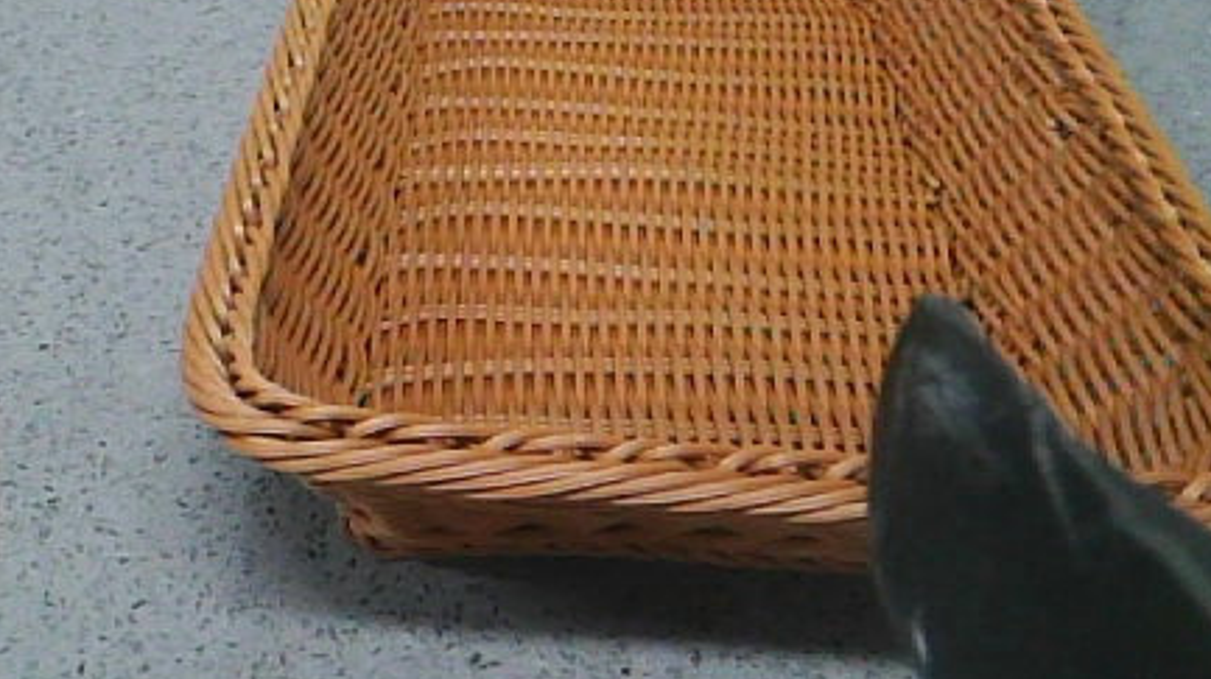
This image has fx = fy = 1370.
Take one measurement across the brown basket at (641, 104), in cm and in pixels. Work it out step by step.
Real size ≈ 24.0 cm
Edge pixels: (233, 173), (1203, 207)
Size in the image = √((1203 - 233)² + (207 - 173)²) = 971 px
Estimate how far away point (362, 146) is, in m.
0.41
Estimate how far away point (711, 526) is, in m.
0.29
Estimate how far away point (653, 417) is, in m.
0.35
